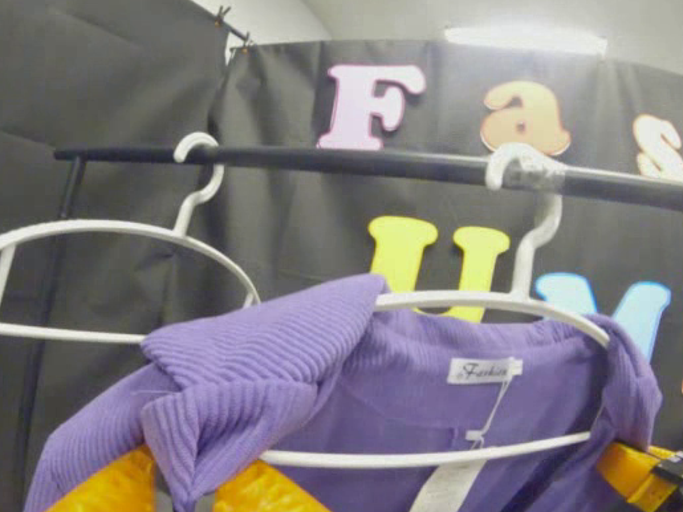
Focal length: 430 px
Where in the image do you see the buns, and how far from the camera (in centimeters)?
not in frame
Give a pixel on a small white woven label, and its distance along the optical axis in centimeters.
486,370, 24.9 cm
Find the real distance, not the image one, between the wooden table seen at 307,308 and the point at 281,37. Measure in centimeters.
not in view
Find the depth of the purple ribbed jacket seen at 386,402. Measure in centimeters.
22.9 cm
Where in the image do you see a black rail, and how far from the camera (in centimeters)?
386,166, 28.7 cm
